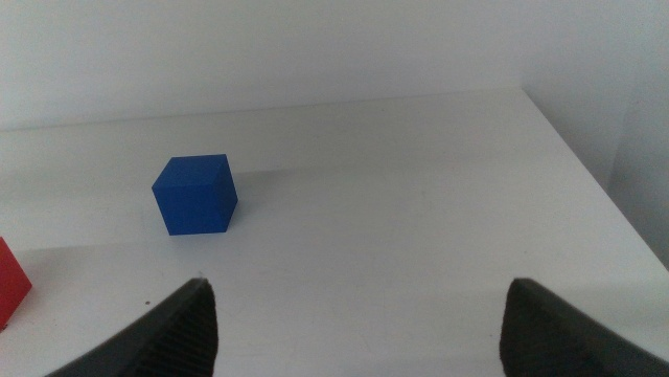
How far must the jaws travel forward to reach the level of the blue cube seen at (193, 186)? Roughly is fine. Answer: 26 cm.
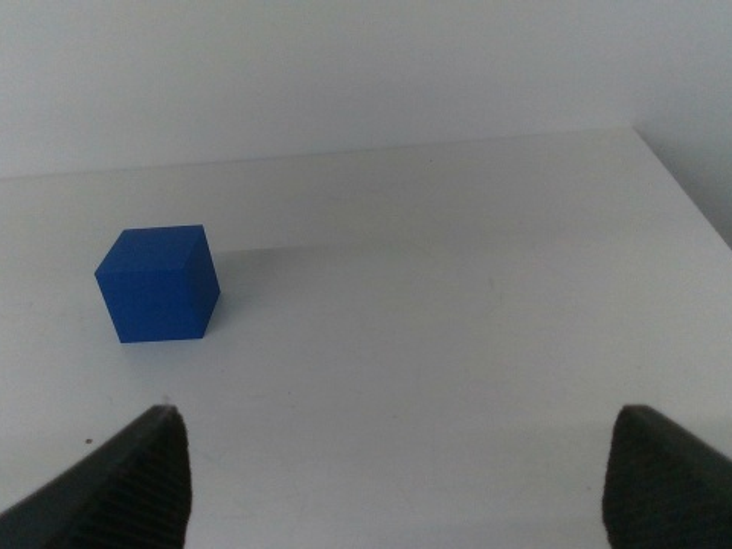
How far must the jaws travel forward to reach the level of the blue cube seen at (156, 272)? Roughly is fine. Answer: 26 cm.
